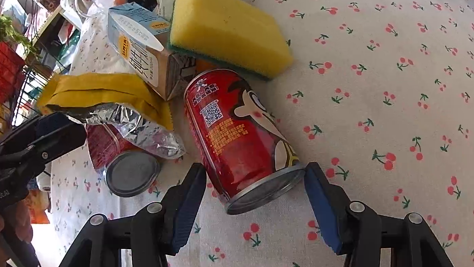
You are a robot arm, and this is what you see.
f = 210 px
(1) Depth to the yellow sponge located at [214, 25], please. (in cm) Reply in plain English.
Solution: 12.1 cm or so.
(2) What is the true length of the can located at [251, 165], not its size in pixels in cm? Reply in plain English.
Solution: 9.1 cm end to end.
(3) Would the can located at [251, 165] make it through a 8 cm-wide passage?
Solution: yes
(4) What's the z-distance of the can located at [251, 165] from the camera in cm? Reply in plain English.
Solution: Around 10.3 cm.
